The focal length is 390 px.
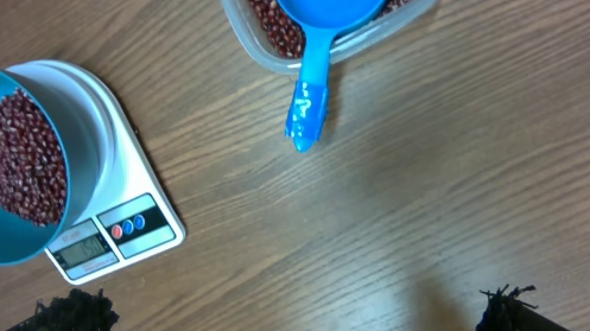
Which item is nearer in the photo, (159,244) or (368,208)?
(368,208)

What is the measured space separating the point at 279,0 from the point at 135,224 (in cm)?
25.9

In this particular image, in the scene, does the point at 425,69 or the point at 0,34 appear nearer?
the point at 425,69

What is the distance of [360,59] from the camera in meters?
0.346

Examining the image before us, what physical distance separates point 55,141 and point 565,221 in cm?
46.3

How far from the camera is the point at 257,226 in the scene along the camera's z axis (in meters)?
0.390

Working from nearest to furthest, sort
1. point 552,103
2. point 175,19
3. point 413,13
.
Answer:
1. point 413,13
2. point 552,103
3. point 175,19

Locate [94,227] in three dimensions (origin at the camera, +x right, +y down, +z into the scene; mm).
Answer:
(-207, 64, 394)

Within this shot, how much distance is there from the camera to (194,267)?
409mm

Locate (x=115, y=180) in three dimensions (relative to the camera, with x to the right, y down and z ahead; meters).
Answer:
(-0.176, 0.015, 0.379)

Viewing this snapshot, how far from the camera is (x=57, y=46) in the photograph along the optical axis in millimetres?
386

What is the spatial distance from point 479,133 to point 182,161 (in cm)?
28.3

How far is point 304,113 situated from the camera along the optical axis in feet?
0.926

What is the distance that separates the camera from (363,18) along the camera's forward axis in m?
0.264

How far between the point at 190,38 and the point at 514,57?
289 mm

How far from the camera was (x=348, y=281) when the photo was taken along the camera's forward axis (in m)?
0.386

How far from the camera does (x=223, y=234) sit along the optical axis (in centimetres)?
39.7

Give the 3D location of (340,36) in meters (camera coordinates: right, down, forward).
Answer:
(0.033, -0.093, 0.280)

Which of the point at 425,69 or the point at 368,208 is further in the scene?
the point at 368,208

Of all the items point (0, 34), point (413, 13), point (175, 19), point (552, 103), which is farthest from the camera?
point (0, 34)

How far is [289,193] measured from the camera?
378 mm

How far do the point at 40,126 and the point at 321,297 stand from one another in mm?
308

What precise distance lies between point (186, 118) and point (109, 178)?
0.096 m
